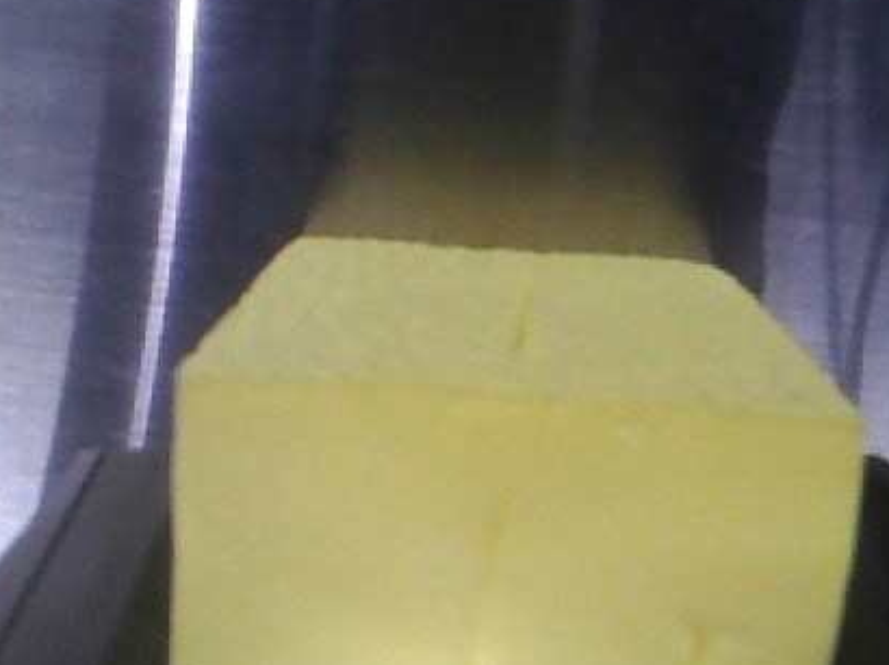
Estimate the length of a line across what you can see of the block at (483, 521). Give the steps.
Real span ≈ 4.9 cm
Endpoints: (176, 517), (852, 527)
Span in pixels = sqrt((852 - 176)^2 + (527 - 517)^2) = 676 px
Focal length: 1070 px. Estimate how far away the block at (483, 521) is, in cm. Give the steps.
Depth = focal length * real span / span in pixels = 1070 * 4.9 / 676 = 7.8 cm
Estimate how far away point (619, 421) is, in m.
0.076
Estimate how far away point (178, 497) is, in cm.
7.7
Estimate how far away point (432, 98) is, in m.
0.129
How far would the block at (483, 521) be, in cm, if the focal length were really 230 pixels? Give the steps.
Depth = focal length * real span / span in pixels = 230 * 4.9 / 676 = 1.7 cm
